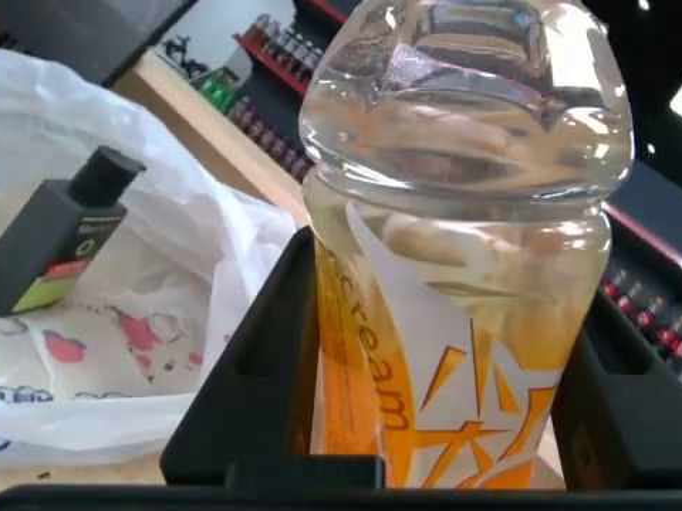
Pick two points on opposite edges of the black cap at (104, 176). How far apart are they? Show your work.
Actual span ≈ 4.2 cm
Edge pixels: (81, 204), (124, 154)
Apparent span = √((124 - 81)² + (204 - 154)²) = 66 px
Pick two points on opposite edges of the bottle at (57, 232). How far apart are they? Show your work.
Actual span ≈ 5.6 cm
Edge pixels: (24, 207), (91, 257)
Apparent span = √((91 - 24)² + (257 - 207)²) = 84 px
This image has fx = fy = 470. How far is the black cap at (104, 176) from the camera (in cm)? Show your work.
Depth = focal length × actual span / apparent span = 470 × 4.2 / 66 = 29.9 cm
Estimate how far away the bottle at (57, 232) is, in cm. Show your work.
Depth = focal length × actual span / apparent span = 470 × 5.6 / 84 = 31.3 cm
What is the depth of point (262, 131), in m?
2.09
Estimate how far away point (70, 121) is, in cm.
34.0
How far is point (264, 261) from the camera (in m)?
0.31
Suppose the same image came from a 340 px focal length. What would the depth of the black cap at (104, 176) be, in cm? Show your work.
Depth = focal length × actual span / apparent span = 340 × 4.2 / 66 = 21.6 cm
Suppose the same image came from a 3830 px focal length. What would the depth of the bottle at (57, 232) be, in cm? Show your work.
Depth = focal length × actual span / apparent span = 3830 × 5.6 / 84 = 255.3 cm
